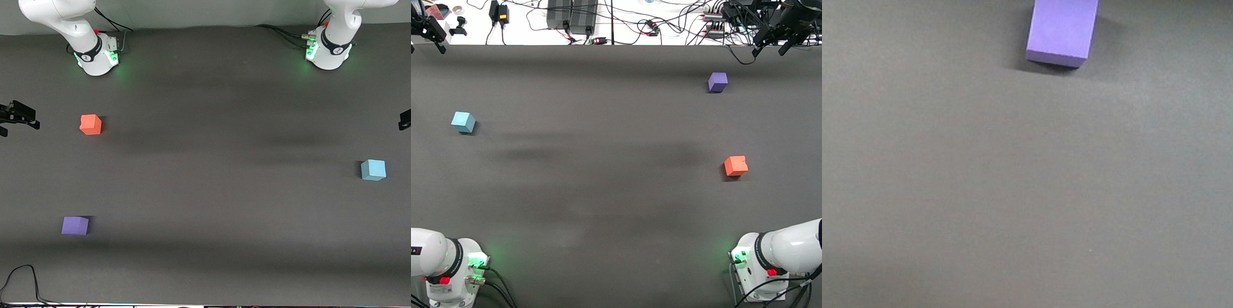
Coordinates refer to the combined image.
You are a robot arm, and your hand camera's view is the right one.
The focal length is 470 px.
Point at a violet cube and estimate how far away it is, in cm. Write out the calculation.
Location: (1063, 26)
Edges: (1030, 22), (1093, 33)
Apparent span = sqrt((1093 - 1030)^2 + (33 - 22)^2) = 64 px
Physical span ≈ 6.2 cm
Depth = focal length * physical span / apparent span = 470 * 6.2 / 64 = 45.5 cm
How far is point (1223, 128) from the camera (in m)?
0.51
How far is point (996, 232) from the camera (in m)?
0.55
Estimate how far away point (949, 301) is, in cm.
57.2
